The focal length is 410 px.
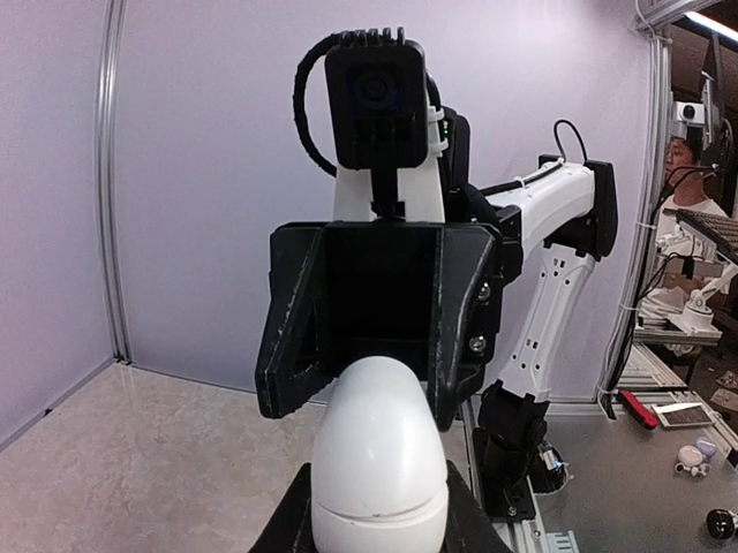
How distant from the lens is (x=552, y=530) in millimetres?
414

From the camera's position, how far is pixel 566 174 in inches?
14.58

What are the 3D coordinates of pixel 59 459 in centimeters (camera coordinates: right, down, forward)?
(-46.3, 27.1, 44.0)

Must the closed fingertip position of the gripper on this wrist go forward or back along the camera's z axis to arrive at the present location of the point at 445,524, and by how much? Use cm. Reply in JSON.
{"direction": "back", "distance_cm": 2.7}

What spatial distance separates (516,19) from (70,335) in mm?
985

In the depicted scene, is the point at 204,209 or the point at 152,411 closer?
the point at 152,411

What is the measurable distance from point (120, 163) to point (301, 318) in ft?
2.539

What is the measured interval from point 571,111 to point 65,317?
3.197 ft

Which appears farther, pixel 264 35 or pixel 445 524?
pixel 264 35

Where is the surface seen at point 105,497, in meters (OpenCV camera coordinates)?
(-0.348, 0.289, 0.402)

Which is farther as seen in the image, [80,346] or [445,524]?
[80,346]

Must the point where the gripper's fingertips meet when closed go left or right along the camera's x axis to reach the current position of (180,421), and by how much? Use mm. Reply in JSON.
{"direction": "left", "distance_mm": 313}

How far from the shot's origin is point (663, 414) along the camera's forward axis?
2.073ft

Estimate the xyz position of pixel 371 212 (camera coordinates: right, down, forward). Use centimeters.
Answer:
(0.1, -2.8, 17.7)

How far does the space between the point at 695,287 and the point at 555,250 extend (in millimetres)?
974

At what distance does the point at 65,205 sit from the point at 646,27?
1.087 meters

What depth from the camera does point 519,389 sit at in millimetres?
457

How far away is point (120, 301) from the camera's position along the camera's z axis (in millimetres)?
764

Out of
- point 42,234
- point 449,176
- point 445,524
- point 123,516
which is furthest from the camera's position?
point 42,234

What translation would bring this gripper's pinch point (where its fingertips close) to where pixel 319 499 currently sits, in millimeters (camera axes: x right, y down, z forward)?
(-10, -14, -33)

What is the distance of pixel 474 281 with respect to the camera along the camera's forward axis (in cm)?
12.4

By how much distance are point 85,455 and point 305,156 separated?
593 mm

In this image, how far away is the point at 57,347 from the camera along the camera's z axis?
1.961 feet

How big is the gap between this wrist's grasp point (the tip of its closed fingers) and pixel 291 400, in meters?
0.035

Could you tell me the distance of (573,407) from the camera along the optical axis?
27.07 inches

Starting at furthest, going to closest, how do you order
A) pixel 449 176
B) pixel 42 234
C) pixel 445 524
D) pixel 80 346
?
pixel 80 346
pixel 42 234
pixel 449 176
pixel 445 524

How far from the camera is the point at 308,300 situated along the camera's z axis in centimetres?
13.1
